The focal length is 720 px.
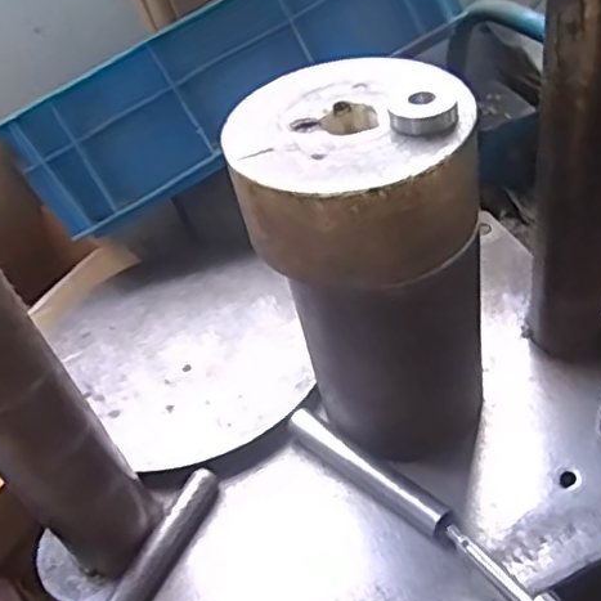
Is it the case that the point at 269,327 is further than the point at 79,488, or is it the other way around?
the point at 269,327

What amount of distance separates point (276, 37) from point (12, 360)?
413 mm

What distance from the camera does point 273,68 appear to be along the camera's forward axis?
2.294 ft

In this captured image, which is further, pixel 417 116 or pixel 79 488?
pixel 79 488

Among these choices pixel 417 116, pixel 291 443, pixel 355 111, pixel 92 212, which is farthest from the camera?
pixel 92 212

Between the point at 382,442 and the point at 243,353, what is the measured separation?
16.7 centimetres

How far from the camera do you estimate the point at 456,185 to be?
39.7 cm

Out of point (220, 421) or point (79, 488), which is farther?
point (220, 421)

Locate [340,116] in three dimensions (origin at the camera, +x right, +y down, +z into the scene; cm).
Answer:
(2.6, -11.2, 44.8)

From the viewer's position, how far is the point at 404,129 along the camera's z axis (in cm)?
40.4

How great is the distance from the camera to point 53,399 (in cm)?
43.6

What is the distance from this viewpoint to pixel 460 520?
0.493 metres

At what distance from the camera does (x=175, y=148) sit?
0.708 meters

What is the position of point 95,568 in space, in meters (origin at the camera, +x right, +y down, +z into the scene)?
(-0.142, 0.190, 0.521)

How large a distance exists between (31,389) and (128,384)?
0.723 ft

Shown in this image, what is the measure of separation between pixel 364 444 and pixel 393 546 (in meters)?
0.080

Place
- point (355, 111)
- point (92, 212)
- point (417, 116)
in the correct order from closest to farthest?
point (417, 116) → point (355, 111) → point (92, 212)

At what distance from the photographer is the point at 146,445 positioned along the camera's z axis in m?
0.582

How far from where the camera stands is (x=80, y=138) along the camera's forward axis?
686mm

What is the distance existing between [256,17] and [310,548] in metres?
0.467

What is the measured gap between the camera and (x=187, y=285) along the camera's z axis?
2.367ft

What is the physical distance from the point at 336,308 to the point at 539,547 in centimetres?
22.3

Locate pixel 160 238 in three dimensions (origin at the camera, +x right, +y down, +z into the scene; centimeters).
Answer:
(-14.4, -6.3, 79.7)
